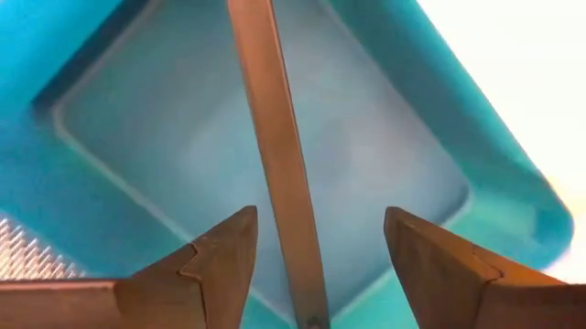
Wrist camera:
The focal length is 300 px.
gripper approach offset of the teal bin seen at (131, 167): 7.9 cm.
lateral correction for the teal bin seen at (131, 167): Left.
